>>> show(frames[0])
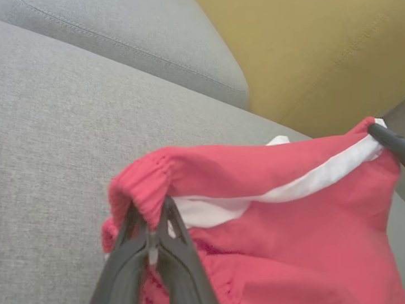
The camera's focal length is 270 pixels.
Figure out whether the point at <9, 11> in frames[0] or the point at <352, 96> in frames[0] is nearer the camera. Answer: point at <9, 11> in frames[0]
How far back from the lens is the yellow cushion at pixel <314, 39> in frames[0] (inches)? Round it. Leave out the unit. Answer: 26
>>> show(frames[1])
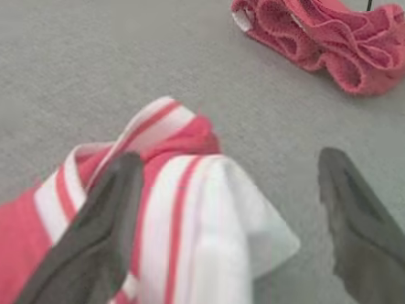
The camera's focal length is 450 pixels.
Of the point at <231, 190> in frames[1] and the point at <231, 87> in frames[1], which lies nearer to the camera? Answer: point at <231, 190> in frames[1]
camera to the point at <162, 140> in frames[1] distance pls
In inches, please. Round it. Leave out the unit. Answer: 7
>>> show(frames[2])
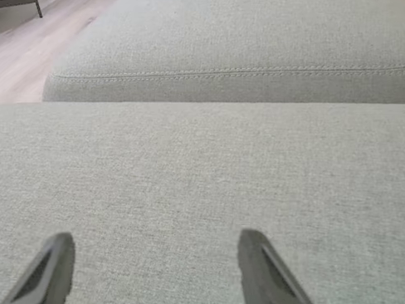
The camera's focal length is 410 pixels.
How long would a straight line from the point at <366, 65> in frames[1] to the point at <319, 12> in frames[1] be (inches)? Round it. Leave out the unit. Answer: 2
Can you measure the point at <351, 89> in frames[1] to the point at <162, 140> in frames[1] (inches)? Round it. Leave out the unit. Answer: 8
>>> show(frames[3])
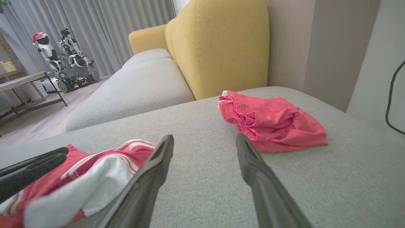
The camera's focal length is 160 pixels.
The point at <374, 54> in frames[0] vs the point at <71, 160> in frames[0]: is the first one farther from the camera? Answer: yes
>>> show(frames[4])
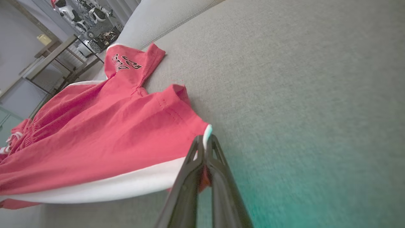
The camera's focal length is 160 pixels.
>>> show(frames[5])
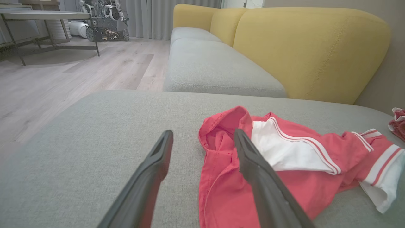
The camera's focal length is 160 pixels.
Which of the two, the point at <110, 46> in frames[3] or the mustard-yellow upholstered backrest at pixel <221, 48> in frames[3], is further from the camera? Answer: point at <110, 46> in frames[3]
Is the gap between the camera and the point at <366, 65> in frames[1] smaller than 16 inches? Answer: yes
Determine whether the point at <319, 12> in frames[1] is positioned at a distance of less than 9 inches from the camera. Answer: no
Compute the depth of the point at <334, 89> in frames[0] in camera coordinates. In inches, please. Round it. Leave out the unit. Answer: 26
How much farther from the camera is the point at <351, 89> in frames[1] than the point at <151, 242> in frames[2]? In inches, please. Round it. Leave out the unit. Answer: 4
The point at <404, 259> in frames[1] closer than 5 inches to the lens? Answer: yes
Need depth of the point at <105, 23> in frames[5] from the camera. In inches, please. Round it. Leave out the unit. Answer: 104
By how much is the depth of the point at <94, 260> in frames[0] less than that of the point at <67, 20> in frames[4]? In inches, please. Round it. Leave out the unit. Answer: 108
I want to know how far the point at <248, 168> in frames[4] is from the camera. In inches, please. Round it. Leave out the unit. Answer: 5
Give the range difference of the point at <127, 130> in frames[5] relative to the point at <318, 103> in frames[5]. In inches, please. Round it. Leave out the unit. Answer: -8
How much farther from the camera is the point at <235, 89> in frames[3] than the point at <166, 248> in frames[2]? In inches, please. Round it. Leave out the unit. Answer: 17
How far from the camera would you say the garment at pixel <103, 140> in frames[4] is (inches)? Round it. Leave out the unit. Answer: 7
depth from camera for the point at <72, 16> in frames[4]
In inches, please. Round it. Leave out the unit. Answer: 114
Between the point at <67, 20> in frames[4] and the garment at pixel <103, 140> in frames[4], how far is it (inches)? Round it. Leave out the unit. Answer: 157
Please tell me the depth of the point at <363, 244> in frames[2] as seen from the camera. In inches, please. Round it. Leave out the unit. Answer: 8
